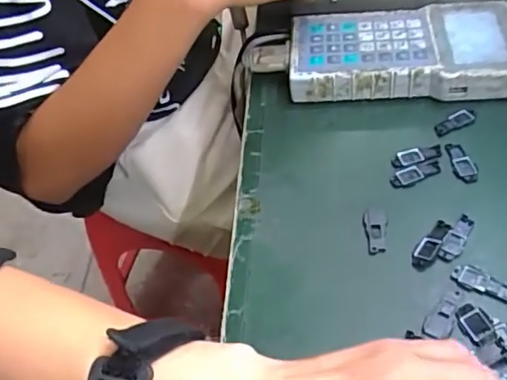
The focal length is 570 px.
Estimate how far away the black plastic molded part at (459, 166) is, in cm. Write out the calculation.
Opposite edges: (446, 144), (475, 182)
Physical size ≈ 3.7 cm
Apparent size = sqrt((475 - 446)^2 + (182 - 144)^2) = 48 px
Distance = focal length * physical size / apparent size = 570 * 3.7 / 48 = 43.9 cm
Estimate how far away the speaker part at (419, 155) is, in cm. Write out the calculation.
Opposite edges: (391, 162), (441, 150)
Physical size ≈ 4.0 cm
Apparent size = sqrt((441 - 391)^2 + (162 - 150)^2) = 51 px
Distance = focal length * physical size / apparent size = 570 * 4.0 / 51 = 44.7 cm
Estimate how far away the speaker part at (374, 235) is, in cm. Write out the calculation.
Opposite edges: (371, 209), (380, 253)
Physical size ≈ 3.1 cm
Apparent size = sqrt((380 - 371)^2 + (253 - 209)^2) = 45 px
Distance = focal length * physical size / apparent size = 570 * 3.1 / 45 = 39.3 cm
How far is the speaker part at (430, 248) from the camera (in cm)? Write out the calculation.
Opposite edges: (443, 220), (416, 269)
Physical size ≈ 3.7 cm
Apparent size = sqrt((443 - 416)^2 + (269 - 220)^2) = 56 px
Distance = focal length * physical size / apparent size = 570 * 3.7 / 56 = 37.7 cm
